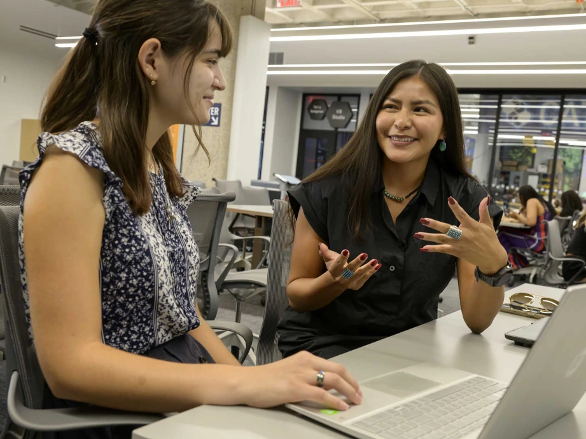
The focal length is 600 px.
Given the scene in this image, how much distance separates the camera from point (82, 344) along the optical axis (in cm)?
83

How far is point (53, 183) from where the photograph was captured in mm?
844

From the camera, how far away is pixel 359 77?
12132 millimetres

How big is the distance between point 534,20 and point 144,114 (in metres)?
6.87

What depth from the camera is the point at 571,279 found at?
563cm

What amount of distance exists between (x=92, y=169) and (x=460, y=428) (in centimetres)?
63

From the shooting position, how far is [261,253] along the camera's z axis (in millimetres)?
4669

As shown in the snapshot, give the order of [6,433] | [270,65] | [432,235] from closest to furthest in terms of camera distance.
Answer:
[6,433] → [432,235] → [270,65]

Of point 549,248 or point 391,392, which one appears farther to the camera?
point 549,248

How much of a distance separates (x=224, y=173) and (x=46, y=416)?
22.0 feet

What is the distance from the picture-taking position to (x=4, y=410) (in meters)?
2.29

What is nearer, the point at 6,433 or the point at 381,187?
the point at 6,433

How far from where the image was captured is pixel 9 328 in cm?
91

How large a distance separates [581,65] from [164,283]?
9.83 meters

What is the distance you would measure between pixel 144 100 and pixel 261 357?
92cm

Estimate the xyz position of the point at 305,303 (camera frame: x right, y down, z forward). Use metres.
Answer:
(0.03, 0.21, 1.47)

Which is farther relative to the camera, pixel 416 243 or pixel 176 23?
pixel 416 243

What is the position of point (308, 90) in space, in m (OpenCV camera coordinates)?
(0.38, -3.21, 14.90)

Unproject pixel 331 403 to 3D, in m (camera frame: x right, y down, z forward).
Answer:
(0.05, 0.23, 0.75)

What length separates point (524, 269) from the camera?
6.24m

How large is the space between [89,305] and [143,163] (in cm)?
27

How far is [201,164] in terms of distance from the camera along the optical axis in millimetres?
7235

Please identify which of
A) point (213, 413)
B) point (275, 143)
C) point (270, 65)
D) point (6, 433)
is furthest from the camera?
point (275, 143)
